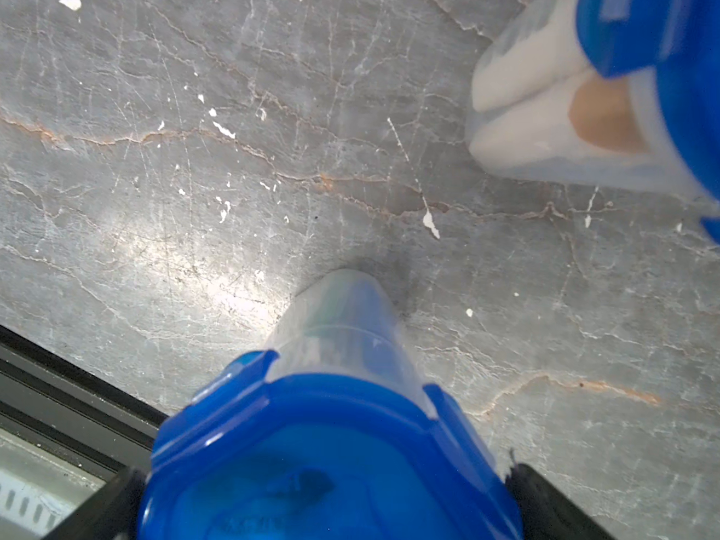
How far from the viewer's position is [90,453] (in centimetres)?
23.9

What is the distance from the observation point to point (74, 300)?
0.217m

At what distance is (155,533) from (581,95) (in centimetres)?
13.3

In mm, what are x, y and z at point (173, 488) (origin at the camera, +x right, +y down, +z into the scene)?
(-39, 42, 72)

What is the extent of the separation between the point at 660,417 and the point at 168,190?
32.3cm

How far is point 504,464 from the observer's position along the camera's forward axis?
0.808ft

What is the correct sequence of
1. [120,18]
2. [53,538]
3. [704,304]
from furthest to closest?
[704,304] → [120,18] → [53,538]

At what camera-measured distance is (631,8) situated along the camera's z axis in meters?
0.068

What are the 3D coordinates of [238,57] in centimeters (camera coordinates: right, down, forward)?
(-6.5, -10.5, 19.1)

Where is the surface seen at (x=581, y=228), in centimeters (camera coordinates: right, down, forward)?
(12.1, -2.1, 21.6)

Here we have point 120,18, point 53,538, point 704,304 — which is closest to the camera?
point 53,538

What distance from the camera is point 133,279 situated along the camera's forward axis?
21.5 centimetres

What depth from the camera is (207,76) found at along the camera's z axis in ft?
0.630

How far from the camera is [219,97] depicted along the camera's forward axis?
7.66 inches

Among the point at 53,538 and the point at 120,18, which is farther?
the point at 120,18

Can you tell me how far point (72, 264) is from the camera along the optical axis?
212 mm

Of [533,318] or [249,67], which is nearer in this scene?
[249,67]

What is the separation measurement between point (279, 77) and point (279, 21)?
25mm

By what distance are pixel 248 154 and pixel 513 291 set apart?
0.169 metres

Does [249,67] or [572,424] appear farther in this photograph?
[572,424]

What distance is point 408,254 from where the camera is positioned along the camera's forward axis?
0.216 meters

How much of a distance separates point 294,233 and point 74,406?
19.1 cm

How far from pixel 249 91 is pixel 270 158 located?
0.034 m
